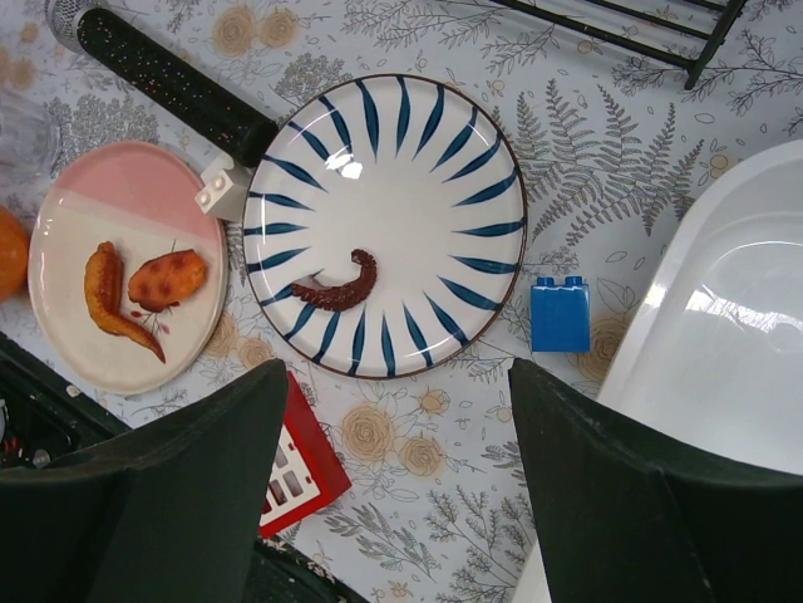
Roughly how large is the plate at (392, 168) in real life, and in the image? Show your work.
Actual size: about 20.3 cm
Opposite edges: (384, 76), (384, 377)
Size in the image = 377 - 76 = 301 px
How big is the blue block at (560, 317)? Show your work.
Actual size: about 3.7 cm
Opposite edges: (560, 285), (560, 351)
Size in the image = 351 - 285 = 66 px
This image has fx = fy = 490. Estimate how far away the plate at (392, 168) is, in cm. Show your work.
Depth = focal length * actual size / size in the image = 490 * 20.3 / 301 = 33.0 cm
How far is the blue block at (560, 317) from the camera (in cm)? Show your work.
Depth = focal length * actual size / size in the image = 490 * 3.7 / 66 = 27.5 cm
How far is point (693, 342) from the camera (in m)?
0.281
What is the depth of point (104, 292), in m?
0.393
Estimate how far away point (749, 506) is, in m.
0.047
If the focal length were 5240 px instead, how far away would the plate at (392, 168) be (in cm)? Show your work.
Depth = focal length * actual size / size in the image = 5240 * 20.3 / 301 = 353.4 cm
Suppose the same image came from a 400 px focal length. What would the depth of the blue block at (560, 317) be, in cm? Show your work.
Depth = focal length * actual size / size in the image = 400 * 3.7 / 66 = 22.4 cm
